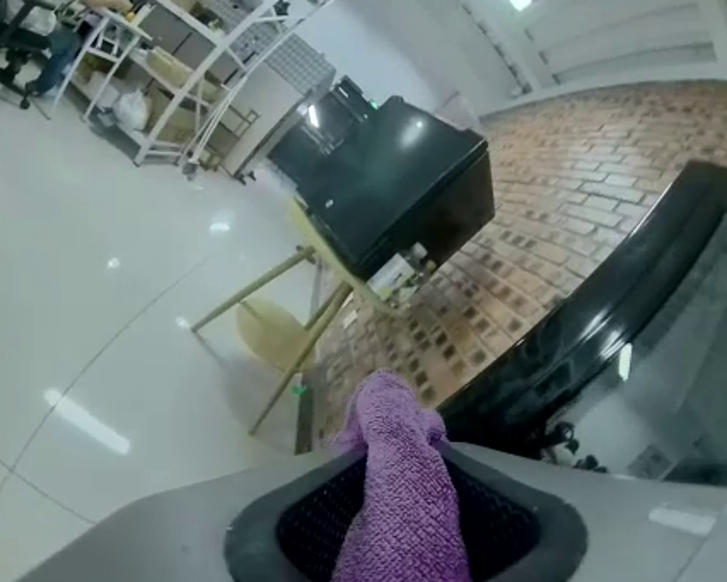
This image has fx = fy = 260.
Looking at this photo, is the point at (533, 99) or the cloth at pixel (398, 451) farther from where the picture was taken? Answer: I think the point at (533, 99).
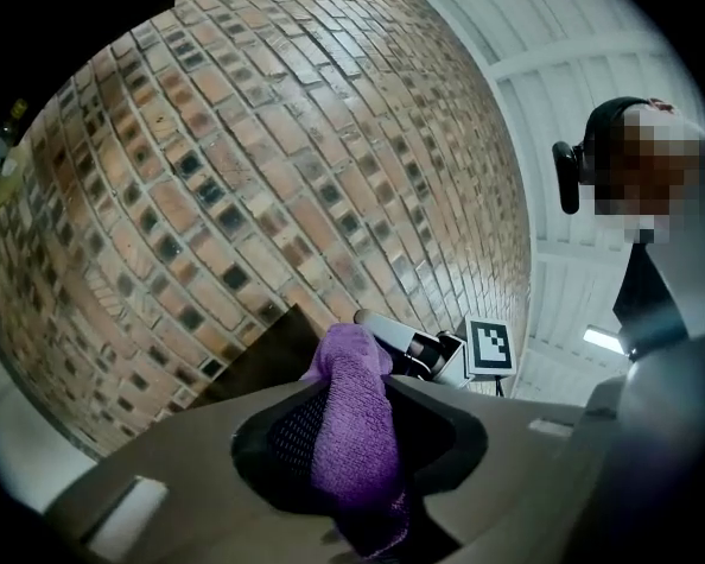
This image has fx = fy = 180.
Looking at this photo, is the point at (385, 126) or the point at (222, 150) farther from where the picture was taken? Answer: I think the point at (385, 126).
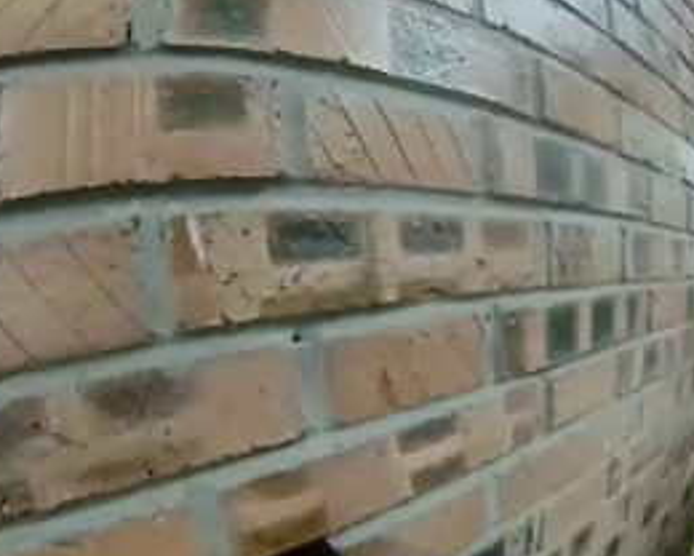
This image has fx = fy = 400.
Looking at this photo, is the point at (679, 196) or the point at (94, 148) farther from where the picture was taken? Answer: I think the point at (679, 196).
